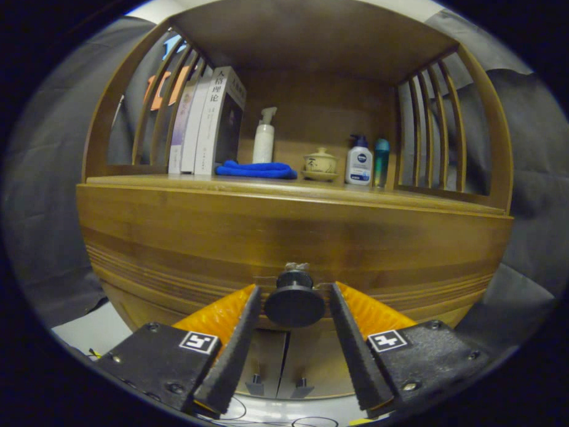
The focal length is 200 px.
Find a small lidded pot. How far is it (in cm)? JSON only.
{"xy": [320, 163], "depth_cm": 41.4}
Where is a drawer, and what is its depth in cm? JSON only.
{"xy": [290, 242], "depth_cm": 14.0}
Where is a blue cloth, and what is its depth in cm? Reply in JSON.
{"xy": [256, 169], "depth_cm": 35.2}
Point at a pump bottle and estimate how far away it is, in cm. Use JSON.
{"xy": [264, 138], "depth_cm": 42.6}
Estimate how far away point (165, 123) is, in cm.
30.0
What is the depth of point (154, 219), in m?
0.136
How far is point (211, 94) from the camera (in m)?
0.302
